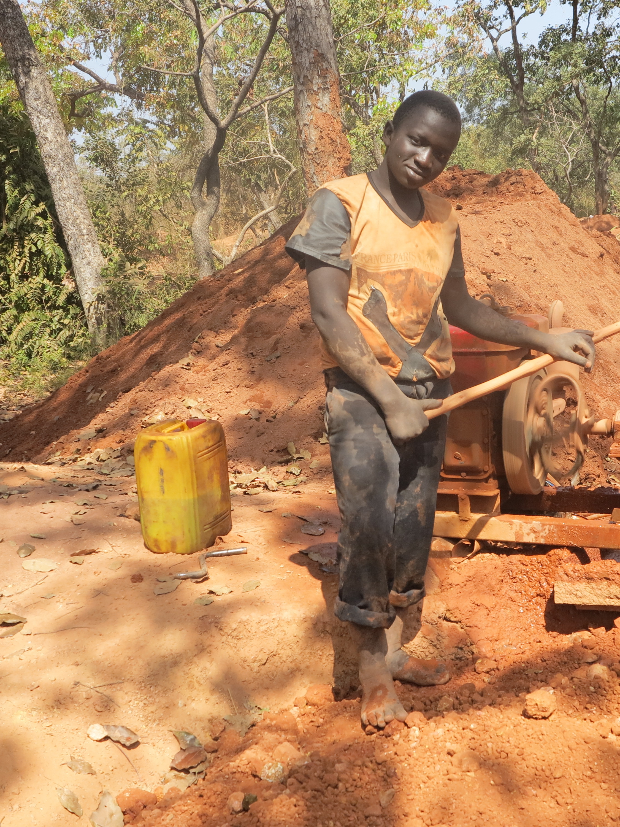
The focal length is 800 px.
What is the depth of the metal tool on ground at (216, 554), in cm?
365.6
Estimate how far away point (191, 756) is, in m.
2.754
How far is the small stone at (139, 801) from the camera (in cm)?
257.0
